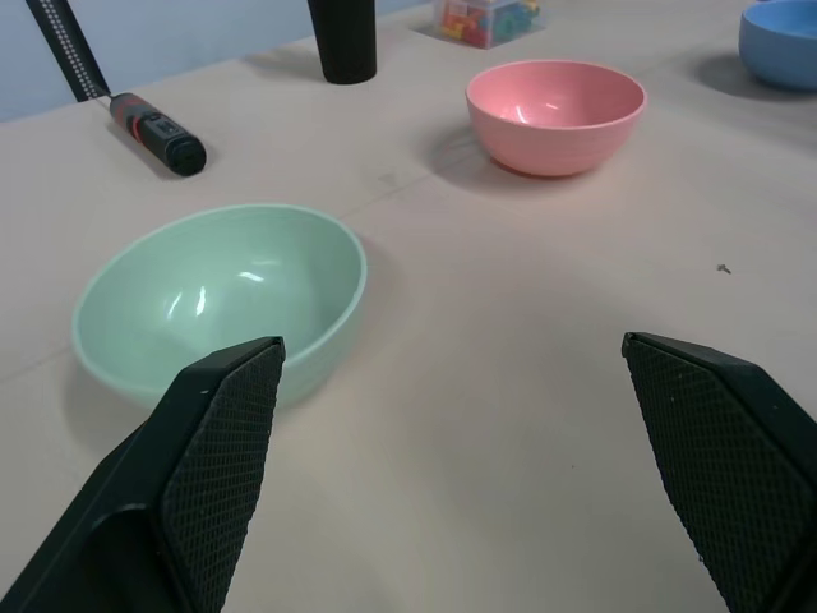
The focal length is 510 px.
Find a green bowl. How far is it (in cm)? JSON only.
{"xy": [220, 296], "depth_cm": 29.4}
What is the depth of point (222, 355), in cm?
8.7
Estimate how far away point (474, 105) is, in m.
0.368
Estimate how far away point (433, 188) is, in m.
0.397
